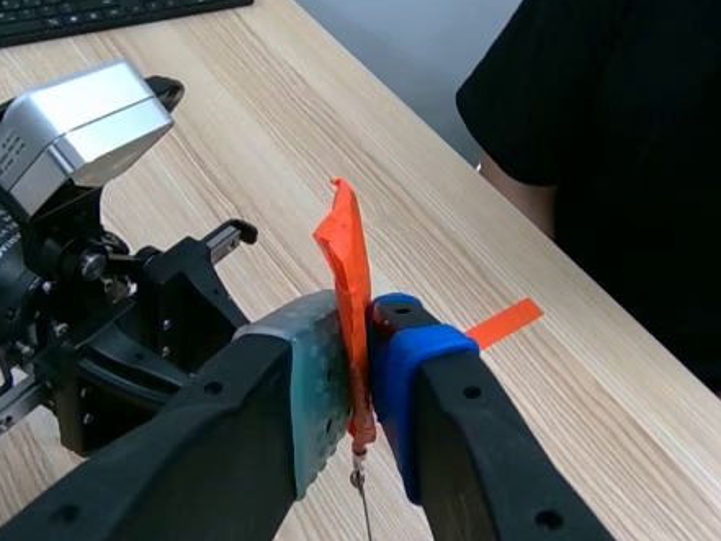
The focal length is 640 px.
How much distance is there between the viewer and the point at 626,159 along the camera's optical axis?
535 mm

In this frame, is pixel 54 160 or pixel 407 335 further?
pixel 54 160

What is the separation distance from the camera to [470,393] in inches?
3.56

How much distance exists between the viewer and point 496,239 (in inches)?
21.85

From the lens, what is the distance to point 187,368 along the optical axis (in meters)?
0.265

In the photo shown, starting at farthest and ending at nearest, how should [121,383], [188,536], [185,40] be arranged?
1. [185,40]
2. [121,383]
3. [188,536]

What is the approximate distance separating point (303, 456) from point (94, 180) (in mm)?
131

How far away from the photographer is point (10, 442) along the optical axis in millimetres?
407

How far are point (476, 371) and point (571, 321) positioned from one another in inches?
17.16

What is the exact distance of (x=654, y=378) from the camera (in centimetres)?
47.2

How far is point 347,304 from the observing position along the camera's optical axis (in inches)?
4.54

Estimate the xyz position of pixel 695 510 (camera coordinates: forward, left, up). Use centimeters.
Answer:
(40.4, -22.7, -16.3)

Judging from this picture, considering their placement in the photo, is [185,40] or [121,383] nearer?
[121,383]

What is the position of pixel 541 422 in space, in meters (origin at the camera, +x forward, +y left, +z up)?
(0.442, -0.129, -0.108)

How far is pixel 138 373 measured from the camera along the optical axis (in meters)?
0.214

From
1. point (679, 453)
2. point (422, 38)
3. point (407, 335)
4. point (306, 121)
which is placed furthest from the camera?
point (422, 38)

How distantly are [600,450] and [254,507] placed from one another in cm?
39.3

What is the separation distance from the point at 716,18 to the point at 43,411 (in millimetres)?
532

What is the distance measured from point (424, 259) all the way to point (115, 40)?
41.1 cm

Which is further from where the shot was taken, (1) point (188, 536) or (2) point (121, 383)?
(2) point (121, 383)

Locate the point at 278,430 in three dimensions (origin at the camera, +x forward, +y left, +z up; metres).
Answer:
(0.100, 0.013, -0.025)

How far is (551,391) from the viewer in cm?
45.9

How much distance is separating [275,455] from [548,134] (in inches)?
21.29
